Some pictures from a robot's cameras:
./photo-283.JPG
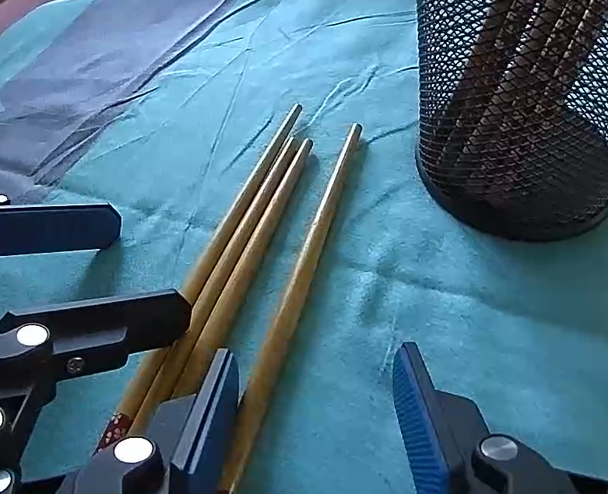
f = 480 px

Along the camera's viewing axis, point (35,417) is 3.4 in out.
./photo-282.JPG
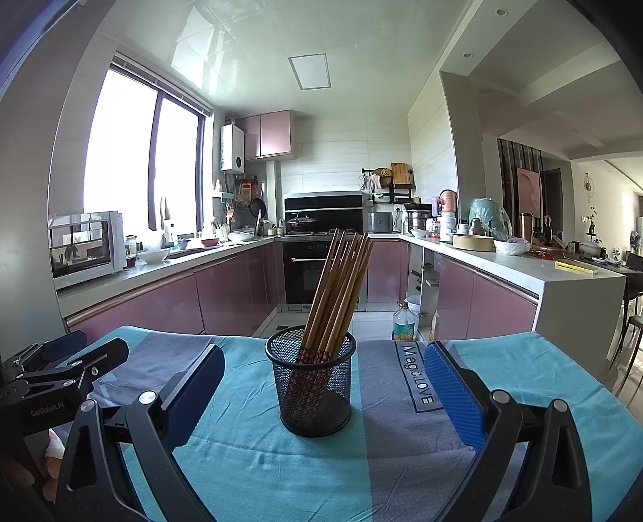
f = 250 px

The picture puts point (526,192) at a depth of 92.9 in.
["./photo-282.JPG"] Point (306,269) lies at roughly 95.4 in from the camera.
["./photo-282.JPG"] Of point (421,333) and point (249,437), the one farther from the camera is point (421,333).
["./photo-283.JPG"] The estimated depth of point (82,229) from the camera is 6.6 in.
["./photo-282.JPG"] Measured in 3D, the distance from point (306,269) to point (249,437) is 87.6 in.
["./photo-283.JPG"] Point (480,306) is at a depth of 5.3 in.
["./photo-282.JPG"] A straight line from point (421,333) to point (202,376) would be 72.0 in long.
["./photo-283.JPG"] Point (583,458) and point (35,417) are 5.2 in apart.
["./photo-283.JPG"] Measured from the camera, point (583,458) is 3.9 in away.
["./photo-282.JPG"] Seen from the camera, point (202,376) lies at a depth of 3.3 in.
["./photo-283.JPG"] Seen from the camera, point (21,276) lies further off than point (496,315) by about 1.7 in.
